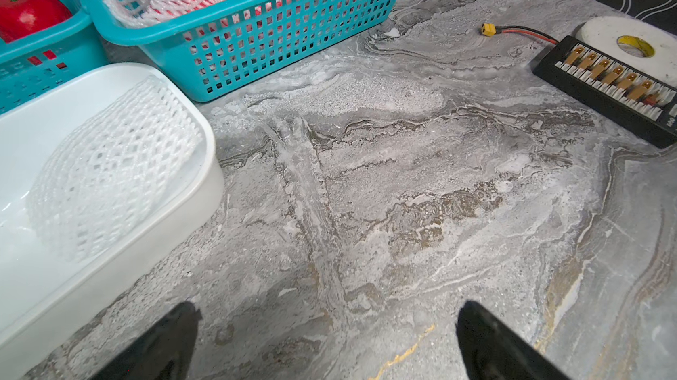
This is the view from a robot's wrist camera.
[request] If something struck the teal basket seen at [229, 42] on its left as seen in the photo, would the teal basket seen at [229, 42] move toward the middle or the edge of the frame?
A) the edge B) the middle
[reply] B) the middle
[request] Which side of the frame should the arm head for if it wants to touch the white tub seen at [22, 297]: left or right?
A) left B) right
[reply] A) left
